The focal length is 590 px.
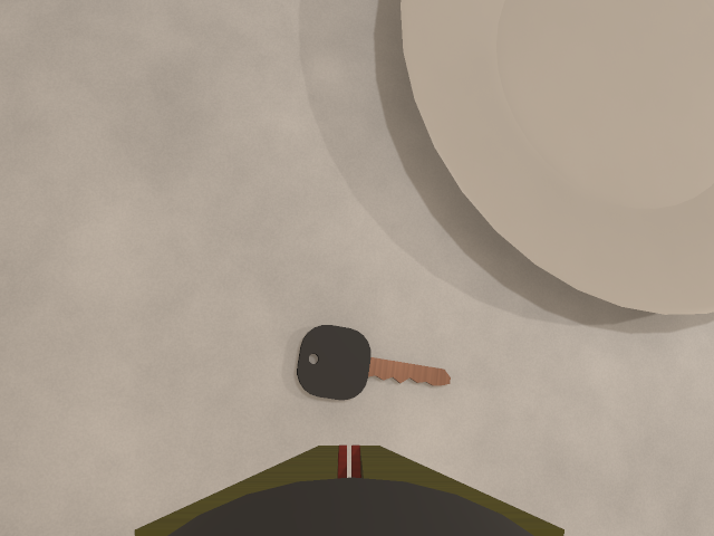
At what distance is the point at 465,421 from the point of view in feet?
0.776

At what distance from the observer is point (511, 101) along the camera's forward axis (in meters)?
0.264

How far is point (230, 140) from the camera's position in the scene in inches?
9.22

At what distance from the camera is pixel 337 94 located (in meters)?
0.249

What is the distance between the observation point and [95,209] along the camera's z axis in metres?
0.217

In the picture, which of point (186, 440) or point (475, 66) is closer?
point (186, 440)

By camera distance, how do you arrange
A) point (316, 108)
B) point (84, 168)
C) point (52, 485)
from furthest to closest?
1. point (316, 108)
2. point (84, 168)
3. point (52, 485)

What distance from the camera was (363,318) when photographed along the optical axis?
9.21 inches

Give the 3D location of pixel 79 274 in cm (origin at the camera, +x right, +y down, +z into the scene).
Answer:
(-10.0, 0.2, 21.2)

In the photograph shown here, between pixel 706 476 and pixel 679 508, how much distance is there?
20mm

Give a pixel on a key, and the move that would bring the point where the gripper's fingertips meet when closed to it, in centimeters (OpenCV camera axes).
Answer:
(351, 364), offset (0.0, -0.4, 10.4)

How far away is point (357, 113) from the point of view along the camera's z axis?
0.249m

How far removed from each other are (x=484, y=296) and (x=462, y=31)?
0.378 ft

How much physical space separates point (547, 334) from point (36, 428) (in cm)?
19.9

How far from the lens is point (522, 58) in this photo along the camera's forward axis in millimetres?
269

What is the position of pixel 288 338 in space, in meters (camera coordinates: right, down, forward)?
(-0.026, 0.027, 0.226)

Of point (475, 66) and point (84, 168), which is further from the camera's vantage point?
point (475, 66)

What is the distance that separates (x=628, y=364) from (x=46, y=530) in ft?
0.772

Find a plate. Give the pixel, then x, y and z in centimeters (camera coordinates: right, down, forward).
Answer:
(580, 135), at (10.2, -6.0, 26.9)
